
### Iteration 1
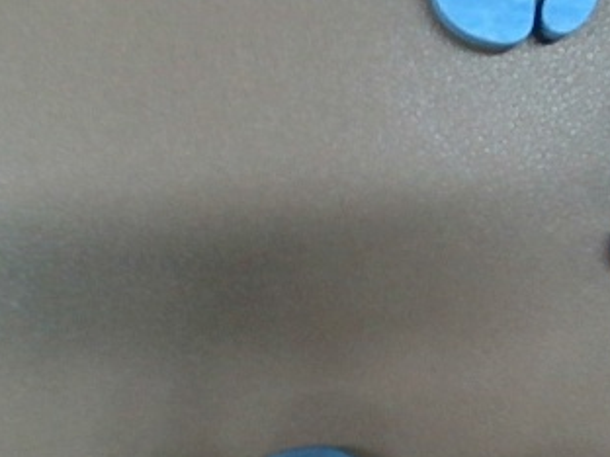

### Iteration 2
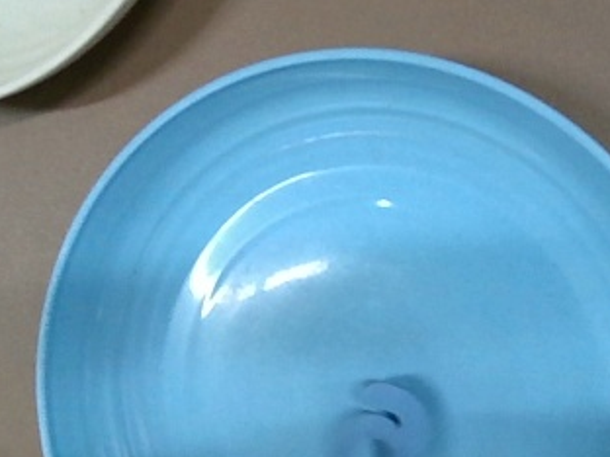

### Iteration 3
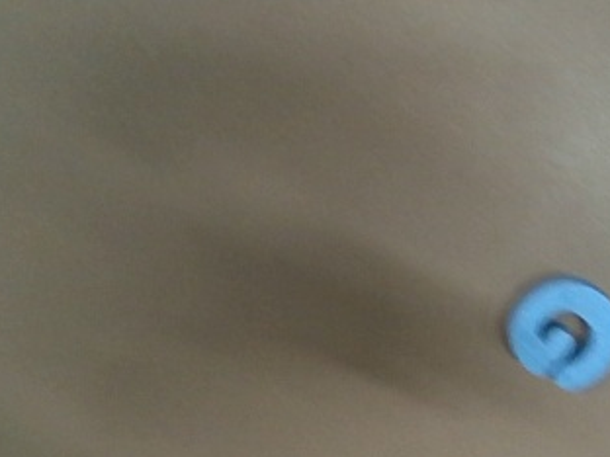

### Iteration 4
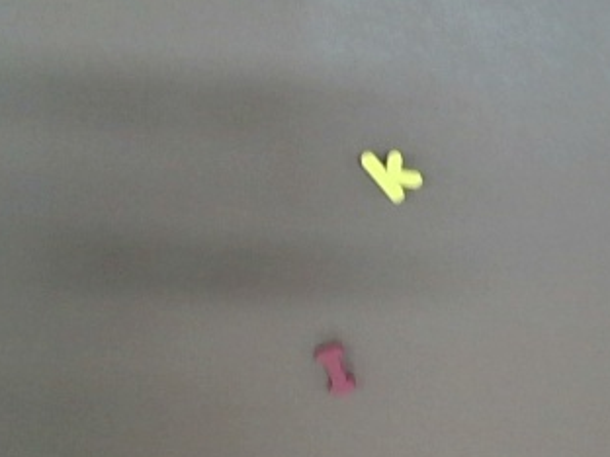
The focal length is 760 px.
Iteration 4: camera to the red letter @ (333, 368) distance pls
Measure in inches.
That's 18.3 inches.
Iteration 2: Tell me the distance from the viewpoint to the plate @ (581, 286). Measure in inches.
The camera is 7.7 inches from the plate @ (581, 286).
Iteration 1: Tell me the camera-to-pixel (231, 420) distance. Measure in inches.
That's 6.0 inches.
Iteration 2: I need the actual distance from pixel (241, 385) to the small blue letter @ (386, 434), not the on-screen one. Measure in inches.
2.0 inches
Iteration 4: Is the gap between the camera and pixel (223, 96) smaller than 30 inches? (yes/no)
yes
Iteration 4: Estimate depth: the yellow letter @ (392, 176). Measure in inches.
About 17.1 inches.
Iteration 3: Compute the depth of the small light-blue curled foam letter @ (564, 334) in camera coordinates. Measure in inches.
It's roughly 8.4 inches from the lens.
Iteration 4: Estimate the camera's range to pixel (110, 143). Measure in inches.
It's 17.6 inches away.
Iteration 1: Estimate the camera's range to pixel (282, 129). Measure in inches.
It's about 5.7 inches away.
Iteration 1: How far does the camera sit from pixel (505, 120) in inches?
That's 5.5 inches.
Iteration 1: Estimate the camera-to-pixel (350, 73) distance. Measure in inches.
Its depth is about 5.6 inches.
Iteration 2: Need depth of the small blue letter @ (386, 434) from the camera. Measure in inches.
About 8.5 inches from the camera.
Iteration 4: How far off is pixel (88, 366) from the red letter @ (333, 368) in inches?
approx 5.9 inches
